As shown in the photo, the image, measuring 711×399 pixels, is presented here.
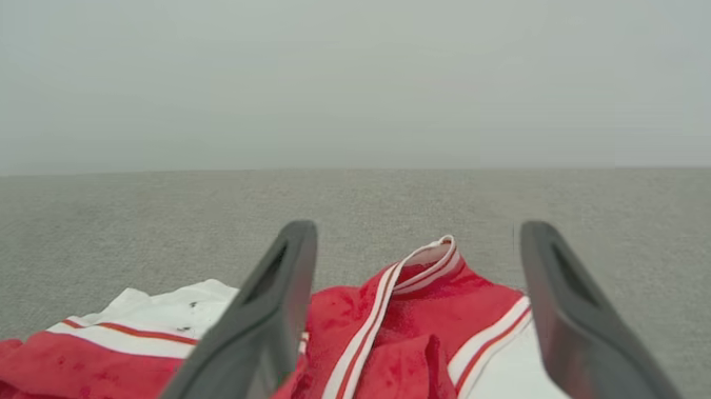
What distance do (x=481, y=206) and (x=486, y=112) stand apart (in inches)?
9.55

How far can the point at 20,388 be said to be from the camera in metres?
0.27

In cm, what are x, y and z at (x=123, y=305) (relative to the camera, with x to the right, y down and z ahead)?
(-14.7, 6.8, 34.1)

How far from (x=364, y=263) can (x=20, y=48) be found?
608 mm

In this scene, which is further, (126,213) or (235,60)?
(235,60)

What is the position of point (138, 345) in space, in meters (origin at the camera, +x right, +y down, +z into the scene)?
(-0.109, 0.074, 0.268)

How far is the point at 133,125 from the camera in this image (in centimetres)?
73.9

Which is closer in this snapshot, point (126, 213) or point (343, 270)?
point (343, 270)

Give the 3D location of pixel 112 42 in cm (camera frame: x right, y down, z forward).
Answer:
(-30.6, -19.9, 68.2)

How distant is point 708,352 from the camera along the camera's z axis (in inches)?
10.77

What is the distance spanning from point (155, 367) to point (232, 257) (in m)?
0.15

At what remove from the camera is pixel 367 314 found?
302 millimetres

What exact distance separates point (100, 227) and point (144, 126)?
304mm

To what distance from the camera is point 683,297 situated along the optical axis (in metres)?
0.31

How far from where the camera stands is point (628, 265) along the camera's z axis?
13.48 inches

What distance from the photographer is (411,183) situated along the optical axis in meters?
0.48

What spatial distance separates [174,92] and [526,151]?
18.35 inches

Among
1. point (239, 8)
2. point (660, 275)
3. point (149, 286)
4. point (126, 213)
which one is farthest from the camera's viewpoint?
point (239, 8)

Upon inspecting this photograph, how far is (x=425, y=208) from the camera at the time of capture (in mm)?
436

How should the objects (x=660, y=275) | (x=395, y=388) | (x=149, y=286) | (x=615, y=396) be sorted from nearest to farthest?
(x=615, y=396), (x=395, y=388), (x=660, y=275), (x=149, y=286)

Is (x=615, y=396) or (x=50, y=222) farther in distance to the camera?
(x=50, y=222)

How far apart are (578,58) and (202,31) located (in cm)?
45.5

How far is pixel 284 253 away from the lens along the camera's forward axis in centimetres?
9.9
